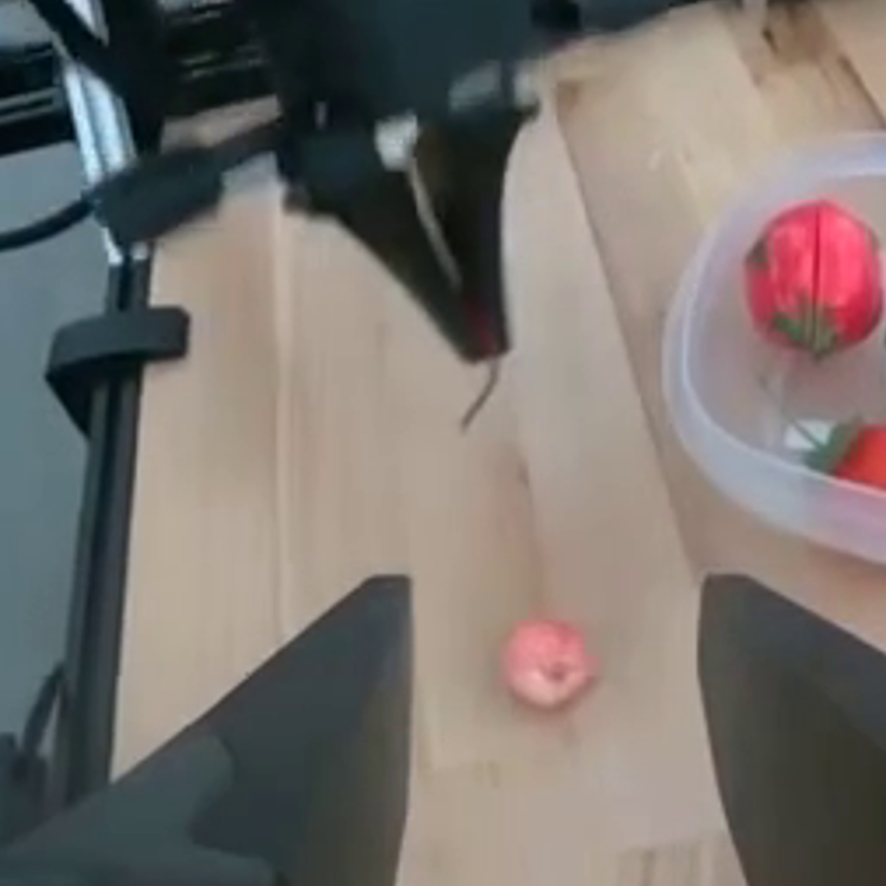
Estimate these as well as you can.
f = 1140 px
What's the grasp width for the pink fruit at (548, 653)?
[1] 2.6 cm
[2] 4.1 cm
1

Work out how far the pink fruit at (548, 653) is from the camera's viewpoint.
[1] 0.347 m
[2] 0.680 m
1

